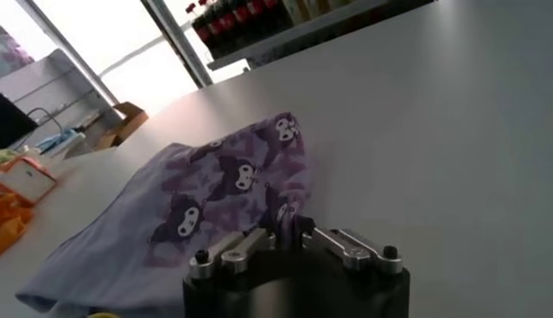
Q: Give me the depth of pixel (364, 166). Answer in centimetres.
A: The depth is 23.4 centimetres.
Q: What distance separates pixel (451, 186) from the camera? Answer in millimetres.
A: I'd estimate 185 millimetres.
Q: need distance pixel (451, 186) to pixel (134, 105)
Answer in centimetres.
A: They're about 286.7 centimetres apart.
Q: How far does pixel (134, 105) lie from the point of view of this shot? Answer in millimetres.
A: That's 2606 millimetres.
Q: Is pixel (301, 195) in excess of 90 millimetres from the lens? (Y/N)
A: Y
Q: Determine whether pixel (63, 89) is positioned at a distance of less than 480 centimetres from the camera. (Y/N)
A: Y
